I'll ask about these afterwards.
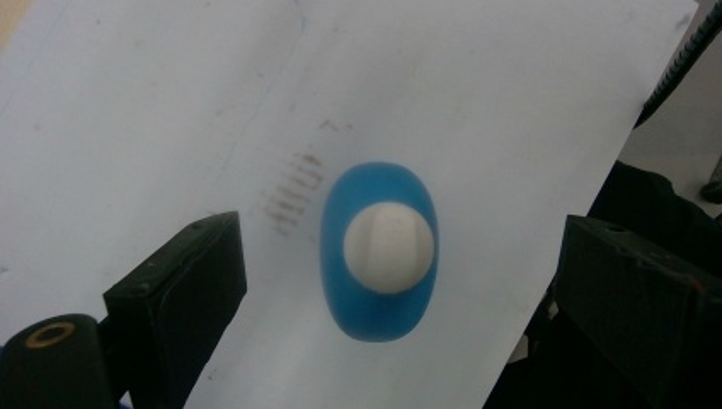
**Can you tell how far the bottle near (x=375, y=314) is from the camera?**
about 15.2 centimeters

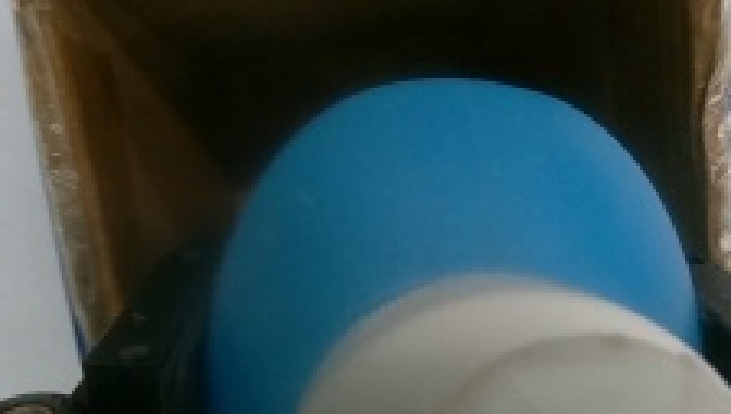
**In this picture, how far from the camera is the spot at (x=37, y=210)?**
about 27.0 centimeters

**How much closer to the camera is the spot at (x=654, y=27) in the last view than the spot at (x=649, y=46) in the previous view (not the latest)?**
21.7 centimeters

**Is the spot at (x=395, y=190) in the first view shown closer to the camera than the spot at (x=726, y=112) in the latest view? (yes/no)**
no

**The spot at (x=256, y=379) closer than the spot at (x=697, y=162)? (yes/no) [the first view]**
yes

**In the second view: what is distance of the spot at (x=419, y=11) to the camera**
about 20.4 centimeters

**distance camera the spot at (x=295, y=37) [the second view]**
about 20.7 centimeters

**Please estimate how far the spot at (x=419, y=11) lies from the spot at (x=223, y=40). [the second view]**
about 5.6 centimeters

